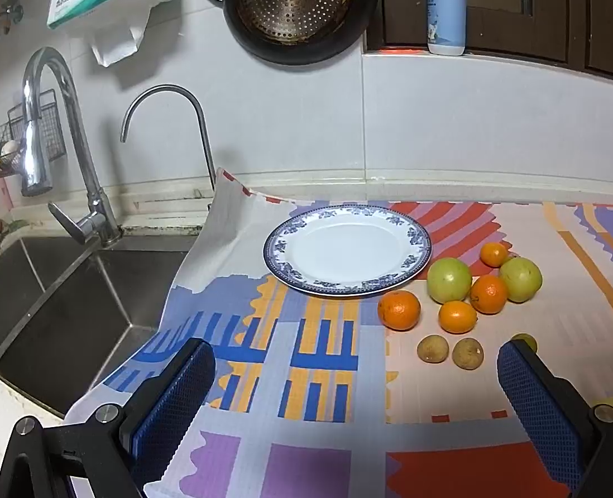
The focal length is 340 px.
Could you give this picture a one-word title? Kitchen
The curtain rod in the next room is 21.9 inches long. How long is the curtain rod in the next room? 21.9 inches
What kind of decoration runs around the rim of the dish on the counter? Blue floral pattern
Report the depth value at the plate located at 419,249. approximately 0.419 m
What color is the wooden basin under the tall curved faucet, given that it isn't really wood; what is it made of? Metal
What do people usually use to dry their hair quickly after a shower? A hair dryer
